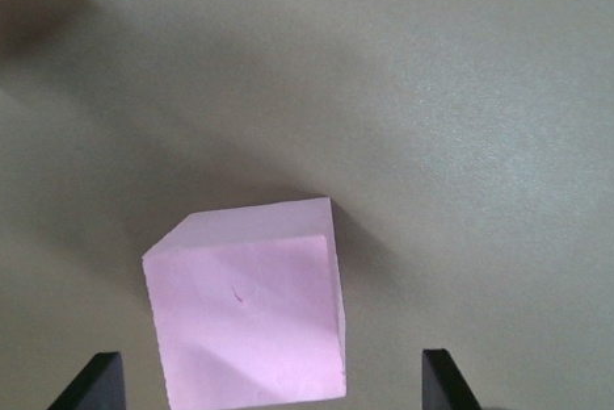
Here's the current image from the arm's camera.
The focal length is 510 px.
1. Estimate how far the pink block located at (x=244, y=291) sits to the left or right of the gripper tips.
10 mm left
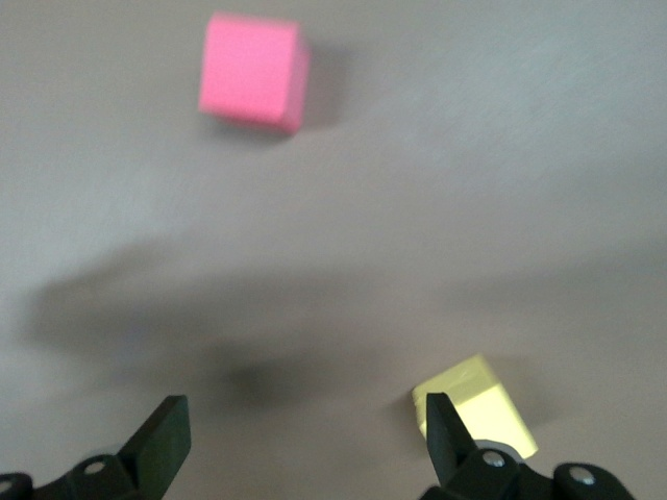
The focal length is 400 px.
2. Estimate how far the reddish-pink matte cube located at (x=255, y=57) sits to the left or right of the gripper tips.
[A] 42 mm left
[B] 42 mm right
[A]
